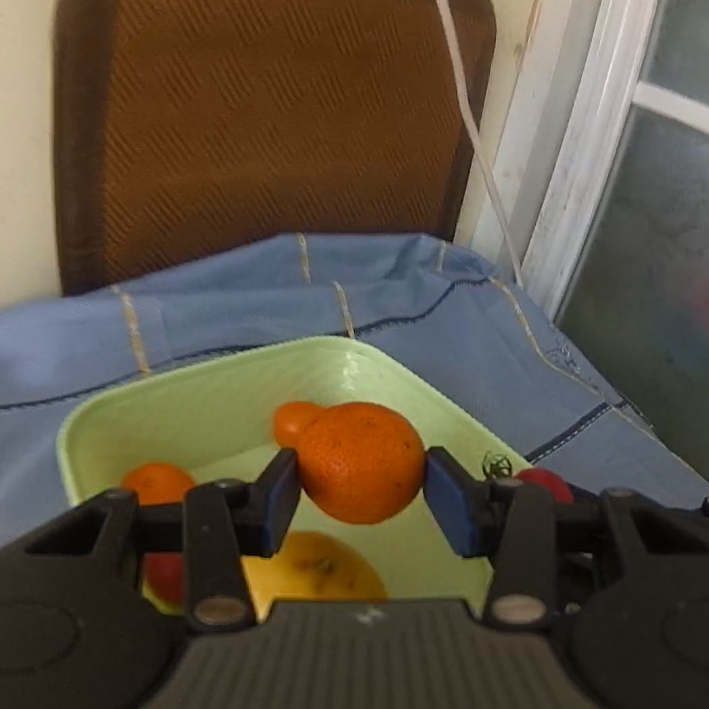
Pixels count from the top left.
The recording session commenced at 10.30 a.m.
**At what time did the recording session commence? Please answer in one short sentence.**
The recording session commenced at 10.30 a.m.

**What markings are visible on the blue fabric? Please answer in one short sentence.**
The blue fabric is marked with dark lines and yellowish stitch-like lines.

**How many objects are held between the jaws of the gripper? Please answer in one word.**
One

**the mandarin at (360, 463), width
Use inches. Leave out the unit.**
1.5

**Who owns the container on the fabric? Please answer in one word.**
Unknown

